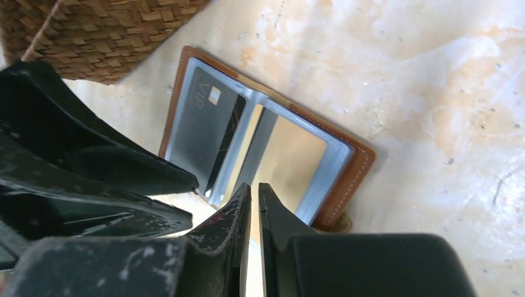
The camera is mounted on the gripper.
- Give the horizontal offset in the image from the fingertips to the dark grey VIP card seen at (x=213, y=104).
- Left: 3.0 cm
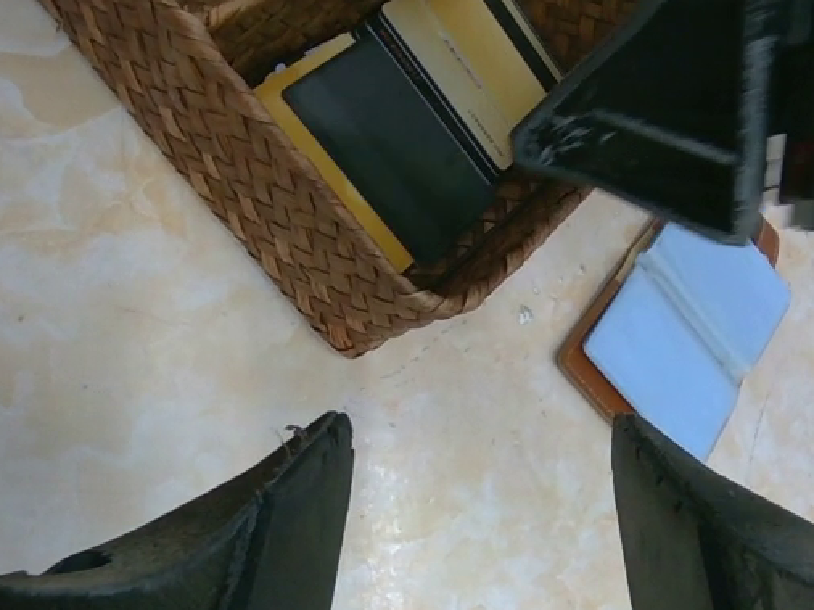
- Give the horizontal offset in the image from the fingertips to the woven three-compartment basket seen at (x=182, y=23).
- Left: 7.9 cm
